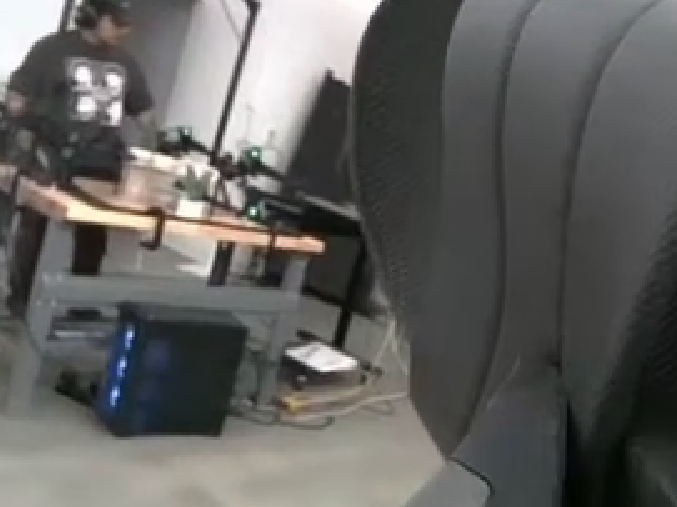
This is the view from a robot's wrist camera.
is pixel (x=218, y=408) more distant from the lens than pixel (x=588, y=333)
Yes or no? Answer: Yes.
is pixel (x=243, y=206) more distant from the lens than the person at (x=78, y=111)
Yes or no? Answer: Yes.
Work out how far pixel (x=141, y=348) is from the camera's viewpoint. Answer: 3.35 m.
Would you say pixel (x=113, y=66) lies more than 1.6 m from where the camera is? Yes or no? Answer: Yes.
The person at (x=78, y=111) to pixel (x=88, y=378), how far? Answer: 1.09 m.
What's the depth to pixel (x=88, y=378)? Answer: 3.59 m.
